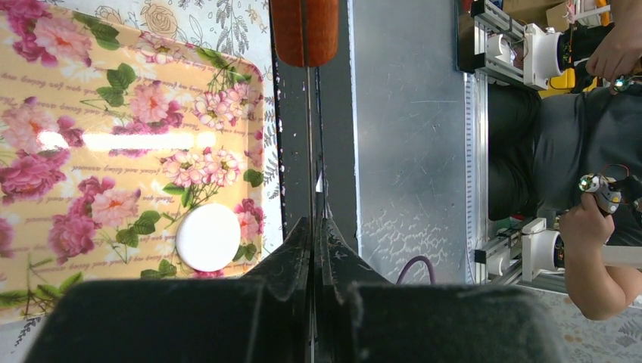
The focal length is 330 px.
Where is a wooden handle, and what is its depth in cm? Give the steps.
Location: (288, 30)
Endpoints: (274, 33), (338, 33)
Apparent size = 338 - 274 = 64 px
Actual size ~ 1.5 cm
Depth = focal length * actual size / apparent size = 330 * 1.5 / 64 = 7.7 cm
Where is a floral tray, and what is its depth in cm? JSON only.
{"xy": [132, 106], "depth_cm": 26.6}
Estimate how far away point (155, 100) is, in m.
0.278
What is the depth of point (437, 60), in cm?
59.0
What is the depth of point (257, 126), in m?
0.337
